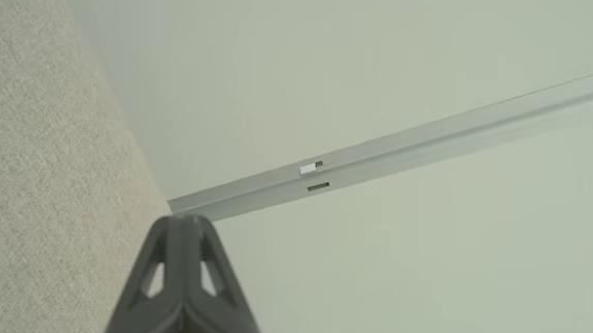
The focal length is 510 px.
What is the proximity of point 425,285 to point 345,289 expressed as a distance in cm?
12.5

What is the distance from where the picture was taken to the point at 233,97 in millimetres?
717

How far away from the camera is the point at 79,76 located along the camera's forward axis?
0.328m

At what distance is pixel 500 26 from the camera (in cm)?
70.2

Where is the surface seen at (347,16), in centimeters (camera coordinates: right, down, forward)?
(6.0, -18.4, 68.0)

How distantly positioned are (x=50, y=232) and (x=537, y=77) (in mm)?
662

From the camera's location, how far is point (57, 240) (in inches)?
9.41

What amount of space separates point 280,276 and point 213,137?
0.286 meters

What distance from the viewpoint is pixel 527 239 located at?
855 mm

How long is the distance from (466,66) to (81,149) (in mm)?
552

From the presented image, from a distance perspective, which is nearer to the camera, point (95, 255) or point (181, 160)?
point (95, 255)

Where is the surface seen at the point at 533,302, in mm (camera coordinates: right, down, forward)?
(372, 222, 911)

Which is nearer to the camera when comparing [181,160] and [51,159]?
[51,159]

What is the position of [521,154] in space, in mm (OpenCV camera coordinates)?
(300, -13, 792)

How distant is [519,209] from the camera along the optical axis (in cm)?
82.8

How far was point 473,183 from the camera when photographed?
31.82 inches

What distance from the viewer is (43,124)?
260mm

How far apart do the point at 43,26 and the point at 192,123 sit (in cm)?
43.8

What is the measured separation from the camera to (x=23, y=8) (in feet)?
0.923

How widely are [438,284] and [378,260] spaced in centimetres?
10.8
